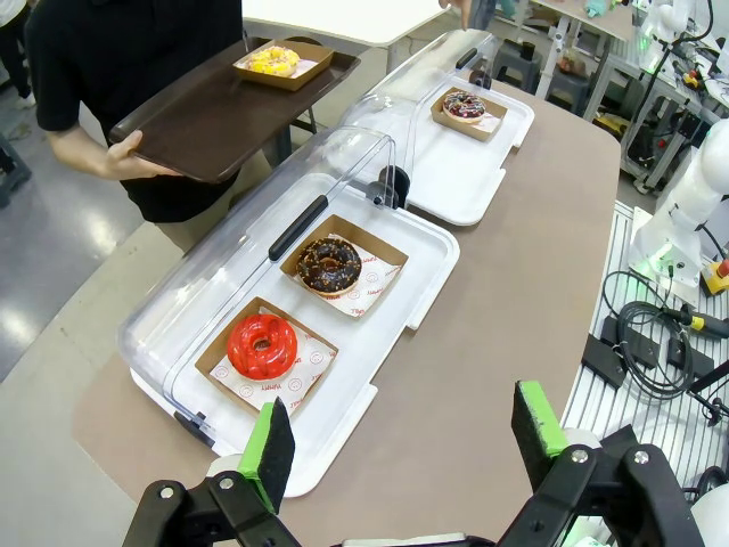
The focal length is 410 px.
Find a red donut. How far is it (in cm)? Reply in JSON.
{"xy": [262, 342], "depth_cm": 52.0}
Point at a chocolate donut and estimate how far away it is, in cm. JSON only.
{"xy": [330, 264], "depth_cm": 59.5}
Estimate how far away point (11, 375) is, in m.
1.195
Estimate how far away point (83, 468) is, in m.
1.072
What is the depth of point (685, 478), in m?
0.591
